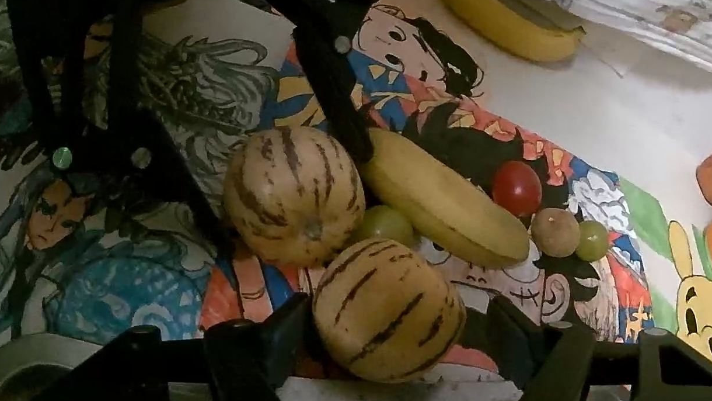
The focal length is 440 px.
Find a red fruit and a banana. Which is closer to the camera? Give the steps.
Red fruit: at (517, 186), depth ~ 22.7 cm
Banana: at (446, 207), depth ~ 18.8 cm
Comparison: 18.8 < 22.7
Closer: banana
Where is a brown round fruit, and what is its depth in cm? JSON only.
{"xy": [556, 231], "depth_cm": 22.6}
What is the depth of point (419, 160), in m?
0.193
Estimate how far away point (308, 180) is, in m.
0.140
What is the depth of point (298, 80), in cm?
21.7
